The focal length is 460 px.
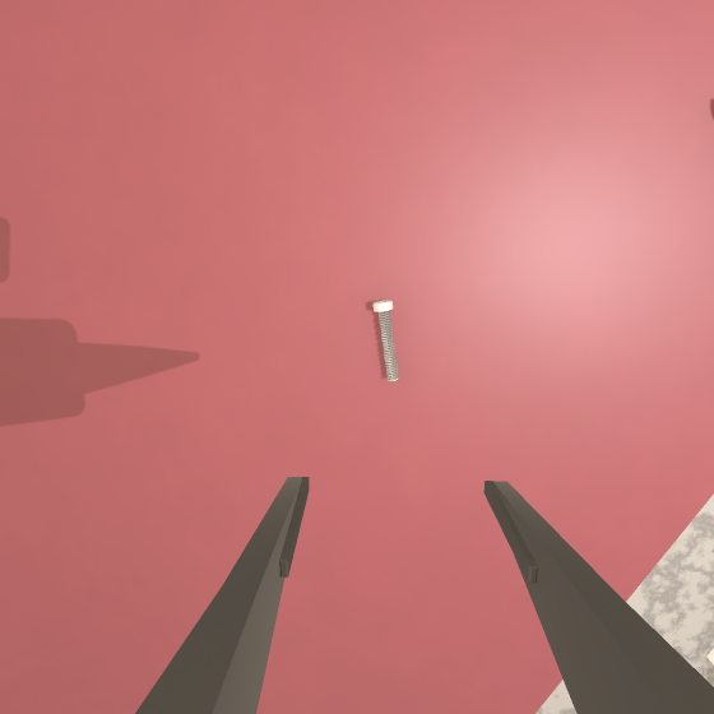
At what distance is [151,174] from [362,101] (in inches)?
6.50

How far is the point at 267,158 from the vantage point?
0.342 metres

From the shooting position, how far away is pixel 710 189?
0.353 metres

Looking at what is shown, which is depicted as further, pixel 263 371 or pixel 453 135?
pixel 263 371

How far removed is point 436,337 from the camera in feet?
1.233

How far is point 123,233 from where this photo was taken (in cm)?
35.3

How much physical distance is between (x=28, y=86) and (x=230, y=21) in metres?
0.151

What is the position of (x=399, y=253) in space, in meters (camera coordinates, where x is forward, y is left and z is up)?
(0.360, -0.033, 0.081)

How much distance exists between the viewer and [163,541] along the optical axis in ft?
1.362

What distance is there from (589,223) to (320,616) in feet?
1.368

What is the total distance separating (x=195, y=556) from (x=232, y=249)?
0.907 ft

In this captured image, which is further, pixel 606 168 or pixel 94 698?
pixel 94 698

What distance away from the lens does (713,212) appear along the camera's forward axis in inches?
14.05

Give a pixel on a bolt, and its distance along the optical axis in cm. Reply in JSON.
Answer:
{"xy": [386, 337], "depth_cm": 36.4}

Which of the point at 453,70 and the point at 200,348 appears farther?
the point at 200,348

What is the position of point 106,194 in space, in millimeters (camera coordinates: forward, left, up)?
(346, 188, 122)

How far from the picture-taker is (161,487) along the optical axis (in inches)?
15.85

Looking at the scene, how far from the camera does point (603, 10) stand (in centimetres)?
32.4
